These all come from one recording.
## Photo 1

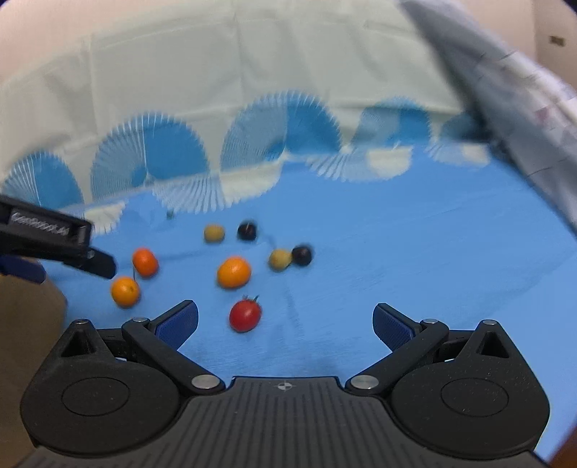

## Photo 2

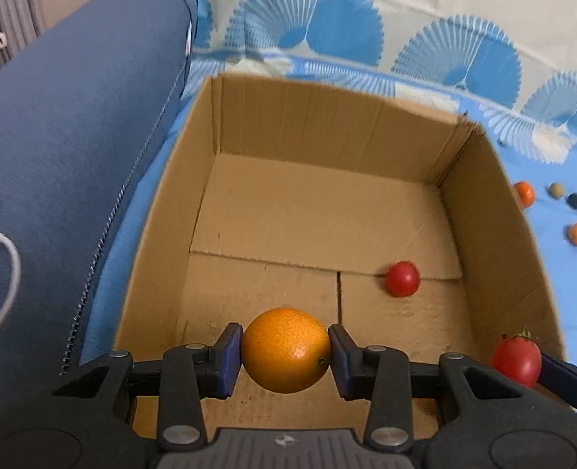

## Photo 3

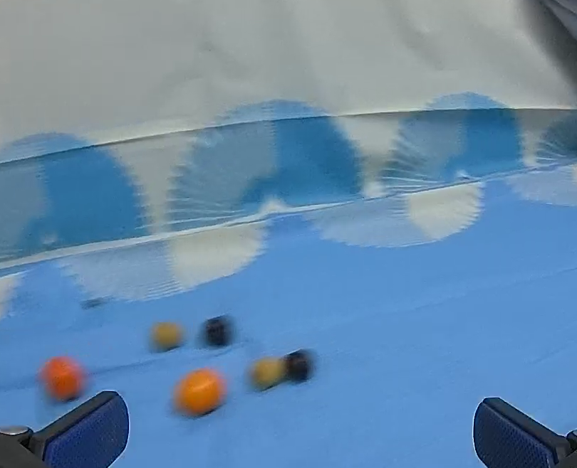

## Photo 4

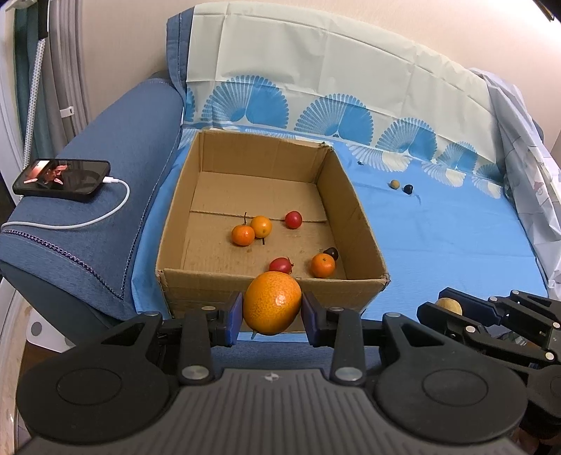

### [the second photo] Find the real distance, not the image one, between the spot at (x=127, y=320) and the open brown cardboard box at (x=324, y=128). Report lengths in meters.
0.267 metres.

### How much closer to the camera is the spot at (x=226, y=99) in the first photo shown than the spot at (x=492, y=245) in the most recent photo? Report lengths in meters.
0.113 metres.

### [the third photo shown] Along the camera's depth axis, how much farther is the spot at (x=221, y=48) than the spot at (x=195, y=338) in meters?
0.155 metres.

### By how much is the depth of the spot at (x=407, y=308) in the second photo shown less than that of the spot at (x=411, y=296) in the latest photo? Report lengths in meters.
0.142 metres.

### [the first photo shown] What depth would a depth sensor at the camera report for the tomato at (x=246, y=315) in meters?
0.253 metres.

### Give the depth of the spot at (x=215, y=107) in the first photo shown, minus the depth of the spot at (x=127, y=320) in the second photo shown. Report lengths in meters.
0.321 metres.

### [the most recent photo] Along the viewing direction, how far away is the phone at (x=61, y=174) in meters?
0.268 metres.

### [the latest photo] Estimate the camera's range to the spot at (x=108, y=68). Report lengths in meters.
0.700 metres.

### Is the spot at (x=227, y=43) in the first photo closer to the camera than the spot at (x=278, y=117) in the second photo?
No.

